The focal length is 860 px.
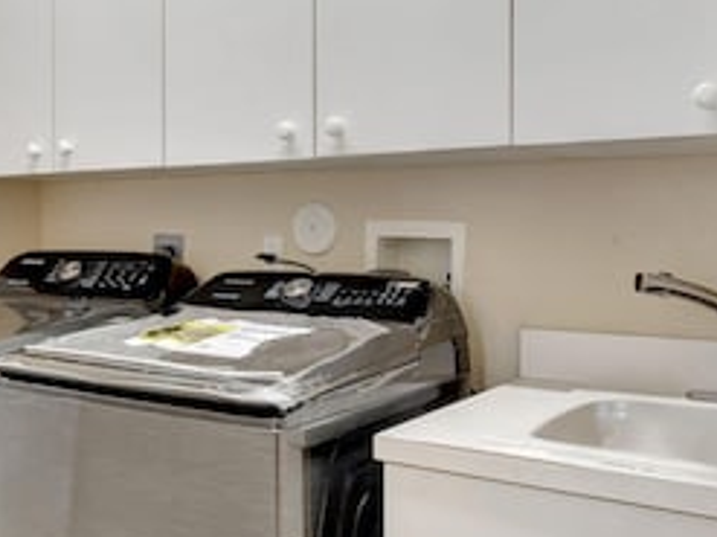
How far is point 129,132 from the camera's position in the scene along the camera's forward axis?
2052 mm

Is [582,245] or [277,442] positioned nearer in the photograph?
[277,442]

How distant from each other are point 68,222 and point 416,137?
1433mm

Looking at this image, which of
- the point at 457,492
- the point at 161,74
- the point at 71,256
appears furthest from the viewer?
the point at 71,256

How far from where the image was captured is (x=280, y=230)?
7.35 ft

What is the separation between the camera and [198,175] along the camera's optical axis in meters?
2.34

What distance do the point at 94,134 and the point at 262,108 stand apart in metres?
0.52

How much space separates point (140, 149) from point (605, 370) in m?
1.16

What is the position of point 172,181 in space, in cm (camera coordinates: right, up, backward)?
(-54, 25, -242)

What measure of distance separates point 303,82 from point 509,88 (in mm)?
455

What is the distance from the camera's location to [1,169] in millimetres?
2311

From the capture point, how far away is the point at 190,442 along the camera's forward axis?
1.41 meters

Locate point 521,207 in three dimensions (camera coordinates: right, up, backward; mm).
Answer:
(352, 139, -1916)

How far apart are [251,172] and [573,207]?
835 mm

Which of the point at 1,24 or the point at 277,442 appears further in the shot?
the point at 1,24

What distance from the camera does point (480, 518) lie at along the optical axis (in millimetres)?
1298

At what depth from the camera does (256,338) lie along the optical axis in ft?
5.46

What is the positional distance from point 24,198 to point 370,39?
4.94 ft

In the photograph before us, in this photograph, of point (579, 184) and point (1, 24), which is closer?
point (579, 184)

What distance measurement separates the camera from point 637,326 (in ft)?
5.86

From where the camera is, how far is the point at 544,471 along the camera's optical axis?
123 centimetres

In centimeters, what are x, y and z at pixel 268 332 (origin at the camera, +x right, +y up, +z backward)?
(-18, -12, -172)

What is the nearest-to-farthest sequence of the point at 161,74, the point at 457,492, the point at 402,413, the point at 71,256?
the point at 457,492
the point at 402,413
the point at 161,74
the point at 71,256
